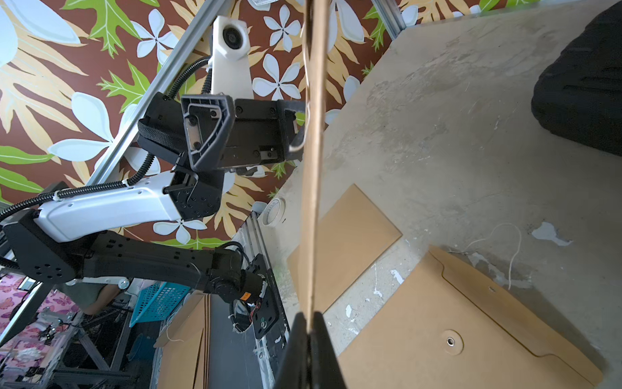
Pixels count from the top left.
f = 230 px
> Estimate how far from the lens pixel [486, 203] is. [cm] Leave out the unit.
31.9
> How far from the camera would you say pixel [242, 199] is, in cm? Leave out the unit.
78.5
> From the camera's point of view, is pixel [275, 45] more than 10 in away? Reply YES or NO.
YES.
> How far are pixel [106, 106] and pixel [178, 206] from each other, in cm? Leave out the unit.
42.6
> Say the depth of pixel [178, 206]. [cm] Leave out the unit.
32.5
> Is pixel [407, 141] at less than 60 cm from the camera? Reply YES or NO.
YES.
